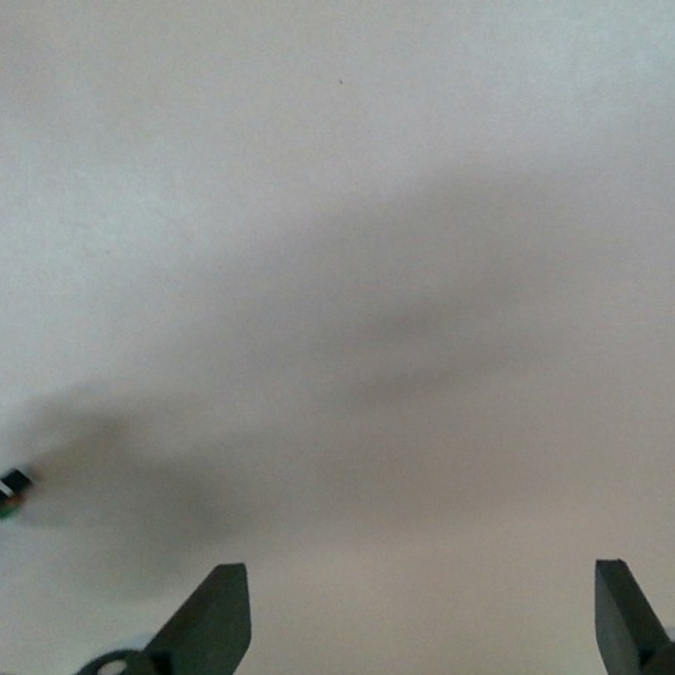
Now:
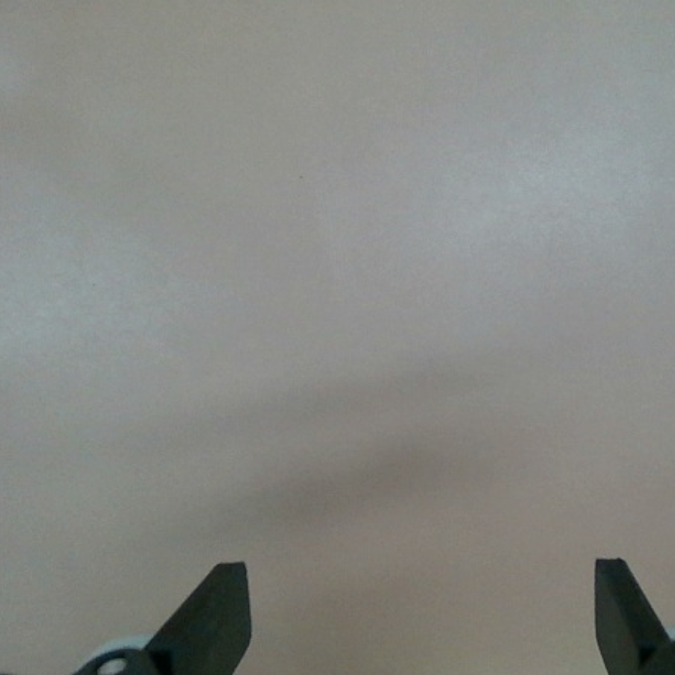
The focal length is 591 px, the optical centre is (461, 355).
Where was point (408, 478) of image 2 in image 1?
[510, 455]
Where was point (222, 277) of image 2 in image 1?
[260, 232]
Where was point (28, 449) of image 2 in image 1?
[83, 440]
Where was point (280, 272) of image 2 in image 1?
[331, 221]
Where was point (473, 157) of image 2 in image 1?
[583, 31]
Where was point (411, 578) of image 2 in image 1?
[519, 558]
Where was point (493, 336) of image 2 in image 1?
[614, 284]
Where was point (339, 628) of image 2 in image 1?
[443, 606]
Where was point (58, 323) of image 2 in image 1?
[81, 302]
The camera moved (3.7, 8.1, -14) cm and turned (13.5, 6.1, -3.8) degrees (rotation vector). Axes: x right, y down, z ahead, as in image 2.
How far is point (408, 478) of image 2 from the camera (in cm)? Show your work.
Match in image 1: (510, 455)
Lens distortion: small
With the camera's turn undone = (510, 455) rotated by (-13.5, -6.1, 3.8) degrees = (436, 608)
Shift in y = 608 − 478 = 130 px
Pixels from centre = 608 − 355 = 253 px
Depth = (focal length × move down − pixels from centre × move ahead) ÷ shift = (591 × 8.1 − 253 × (-14)) ÷ 130 = (4787.1 − (-3542)) ÷ 130 = 8329.1 ÷ 130 = 64.1 cm
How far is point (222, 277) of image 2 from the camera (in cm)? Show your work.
Match in image 1: (260, 232)
Lens distortion: small
With the camera's turn undone = (260, 232) rotated by (-13.5, -6.1, 3.8) degrees = (197, 356)
Shift in y = 356 − 277 = 79 px
Pixels from centre = 356 − 355 = 1 px
Depth = (focal length × move down − pixels from centre × move ahead) ÷ shift = (591 × 8.1 − 1 × (-14)) ÷ 79 = (4787.1 − (-14)) ÷ 79 = 4801.1 ÷ 79 = 60.8 cm
